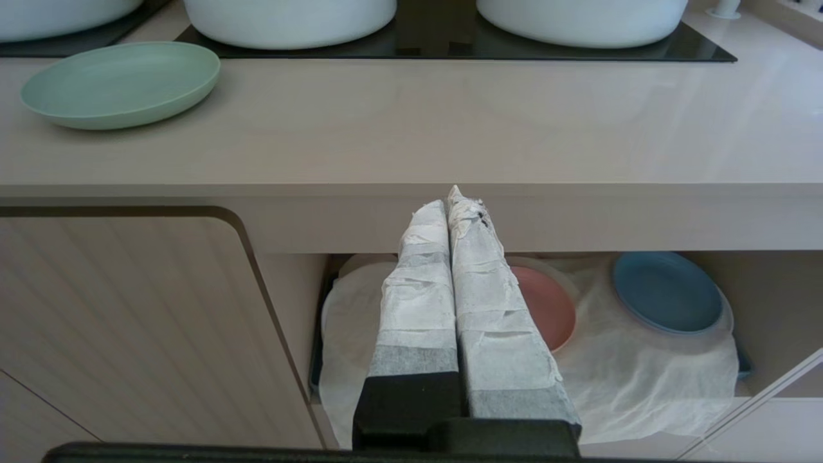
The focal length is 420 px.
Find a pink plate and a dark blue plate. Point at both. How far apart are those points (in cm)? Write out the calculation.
Pink plate: pixel (546, 306), depth ≈ 78.5 cm
Dark blue plate: pixel (665, 292), depth ≈ 80.7 cm
Difference in the image plane ≈ 24.1 cm
Depth difference = 80.7 - 78.5 = 2.2 cm
Straight-line distance = √(difference in the image plane² + depth difference²) = √(24.1² + 2.2²) = 24.2 cm
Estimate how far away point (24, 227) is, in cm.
38.7
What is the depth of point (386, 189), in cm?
37.0
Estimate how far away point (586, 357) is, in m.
0.724
